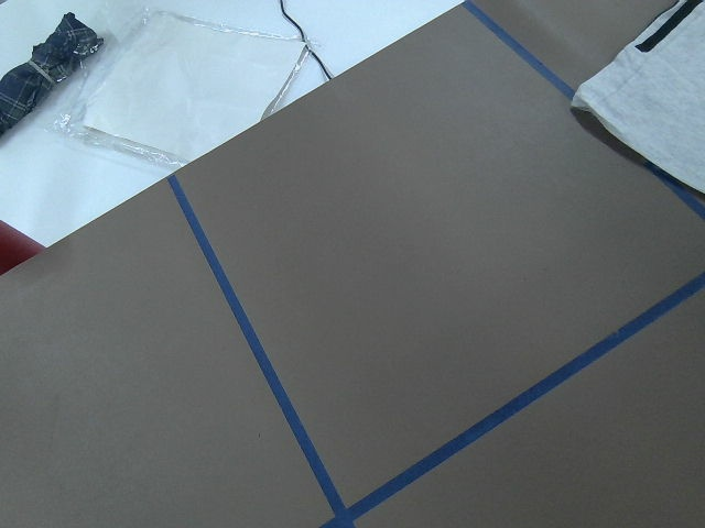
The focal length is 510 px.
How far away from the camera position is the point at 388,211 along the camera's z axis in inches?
20.06

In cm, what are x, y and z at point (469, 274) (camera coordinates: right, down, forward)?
(10.6, 0.7, 46.7)

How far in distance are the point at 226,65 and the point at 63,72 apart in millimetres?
276

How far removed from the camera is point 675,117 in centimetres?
49.2

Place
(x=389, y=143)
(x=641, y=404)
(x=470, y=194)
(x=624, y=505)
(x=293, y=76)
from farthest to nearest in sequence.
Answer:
(x=293, y=76) → (x=389, y=143) → (x=470, y=194) → (x=641, y=404) → (x=624, y=505)

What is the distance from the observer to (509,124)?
0.525m

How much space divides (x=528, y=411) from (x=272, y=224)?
0.980 feet

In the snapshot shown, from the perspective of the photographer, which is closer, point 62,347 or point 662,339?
point 662,339

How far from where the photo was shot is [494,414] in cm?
41.5

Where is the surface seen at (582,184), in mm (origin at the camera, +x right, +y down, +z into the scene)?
(216, -78, 483)

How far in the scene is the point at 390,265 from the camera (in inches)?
19.12

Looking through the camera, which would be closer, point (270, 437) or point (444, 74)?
point (270, 437)

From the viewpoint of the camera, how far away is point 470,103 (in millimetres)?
545

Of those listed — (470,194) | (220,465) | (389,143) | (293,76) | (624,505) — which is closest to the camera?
(624,505)

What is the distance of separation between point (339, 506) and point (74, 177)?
608 mm

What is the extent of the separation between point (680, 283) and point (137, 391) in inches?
19.32

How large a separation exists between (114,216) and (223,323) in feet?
0.644

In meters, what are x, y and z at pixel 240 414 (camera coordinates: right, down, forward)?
(-0.099, 0.130, 0.453)

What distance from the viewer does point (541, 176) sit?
49.5 centimetres

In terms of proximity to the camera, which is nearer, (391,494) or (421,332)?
(391,494)

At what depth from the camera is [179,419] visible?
1.514 ft

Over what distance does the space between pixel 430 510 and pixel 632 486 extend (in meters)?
0.151

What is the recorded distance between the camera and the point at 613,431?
394mm
